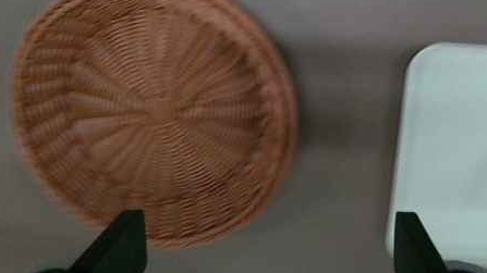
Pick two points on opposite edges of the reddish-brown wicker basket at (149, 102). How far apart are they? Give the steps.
Physical size ≈ 28.9 cm
Edge pixels: (14, 63), (295, 153)
Size in the image = √((295 - 14)² + (153 - 63)²) = 295 px
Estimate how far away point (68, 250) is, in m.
0.52
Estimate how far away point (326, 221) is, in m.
0.51
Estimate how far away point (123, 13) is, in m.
0.43
